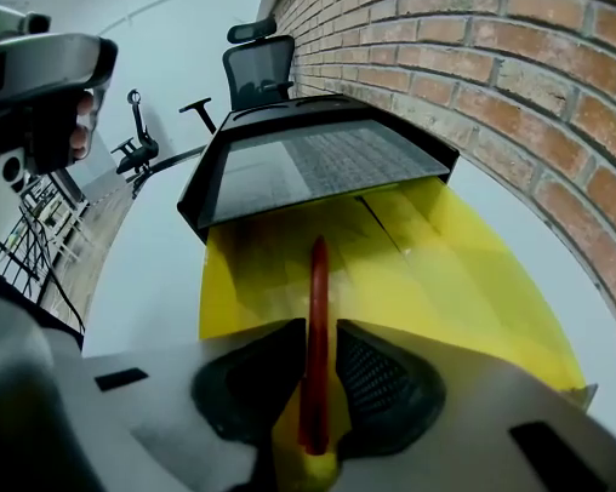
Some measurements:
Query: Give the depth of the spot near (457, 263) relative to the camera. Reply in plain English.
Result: The camera is 0.127 m from the spot near (457, 263).
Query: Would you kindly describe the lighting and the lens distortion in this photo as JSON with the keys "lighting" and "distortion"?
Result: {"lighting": "bright indoor light", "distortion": "strong wide-angle curvature"}
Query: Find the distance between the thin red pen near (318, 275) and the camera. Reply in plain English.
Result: Approximately 0.133 m.
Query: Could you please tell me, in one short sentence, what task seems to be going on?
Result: A gripper seems to be picking up or placing a slender object at a yellow container on a table.
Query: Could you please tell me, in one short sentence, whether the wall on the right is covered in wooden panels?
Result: No, the wall on the right is made of bricks rather than wooden panels.
